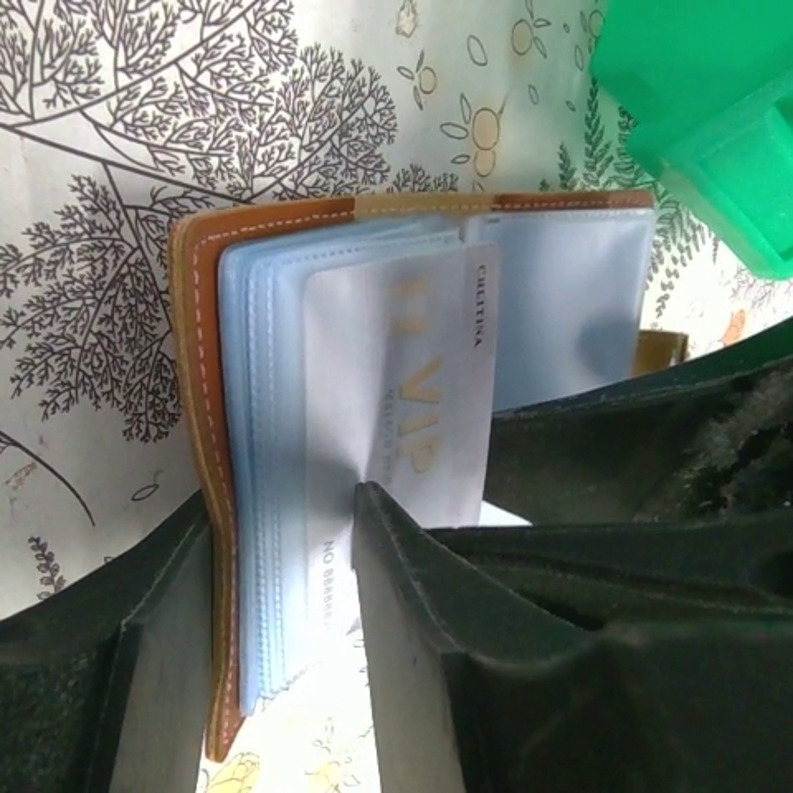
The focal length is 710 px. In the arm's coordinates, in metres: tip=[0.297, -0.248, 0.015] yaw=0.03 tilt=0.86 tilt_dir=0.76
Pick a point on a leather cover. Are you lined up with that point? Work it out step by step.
Leather cover: at (213, 230)
Going straight down, the gripper lands at: (292, 493)
Gap right in the image ≈ -0.021 m
Gap up in the image ≈ 0.056 m
Image right, in the arm's axes = (cos(yaw), sin(yaw)) = (cos(0.03), sin(0.03)) = (1.000, 0.030)
Image up, in the arm's axes = (-sin(yaw), cos(yaw)) = (-0.030, 1.000)
Move = gap right × image right + gap up × image up = -0.021 × (1.000, 0.030) + 0.056 × (-0.030, 1.000) = (-0.023, 0.055) m
New position = tip + move = (0.297, -0.248) + (-0.023, 0.055) = (0.274, -0.193) m
Distance to move = √((-0.023)² + 0.055²) = 0.060 m
Lined up (within 0.02 m)? 0.060 ≥ 0.02, so no
